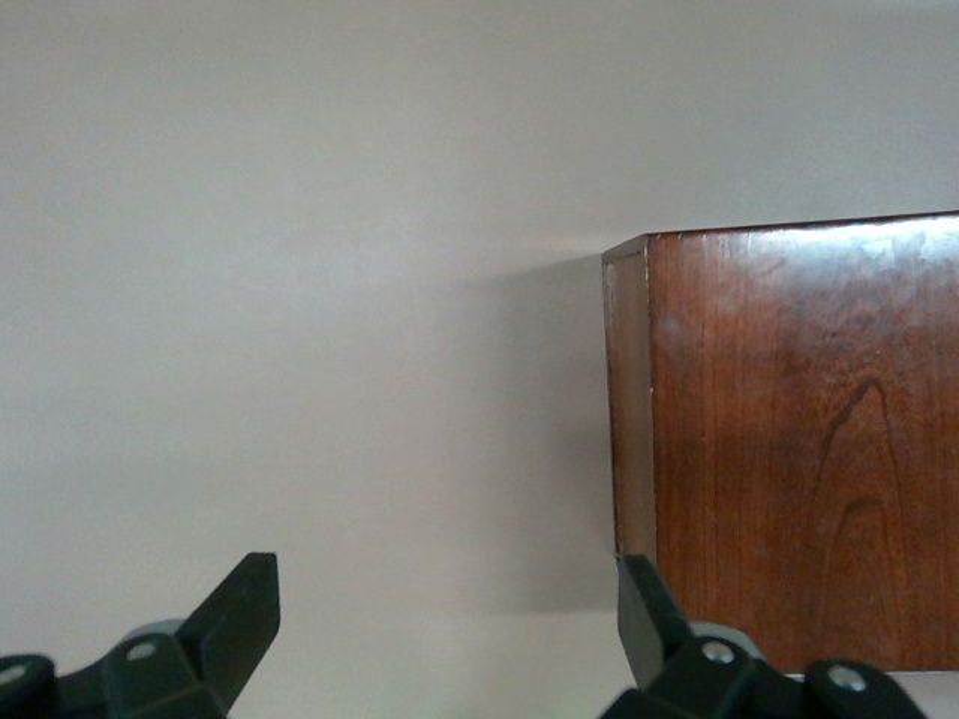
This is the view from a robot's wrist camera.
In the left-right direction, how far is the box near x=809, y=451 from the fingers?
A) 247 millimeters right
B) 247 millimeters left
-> A)
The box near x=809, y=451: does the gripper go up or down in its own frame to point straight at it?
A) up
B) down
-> B)
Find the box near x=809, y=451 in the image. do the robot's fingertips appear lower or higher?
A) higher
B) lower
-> B)
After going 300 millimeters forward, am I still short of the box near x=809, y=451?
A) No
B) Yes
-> A)
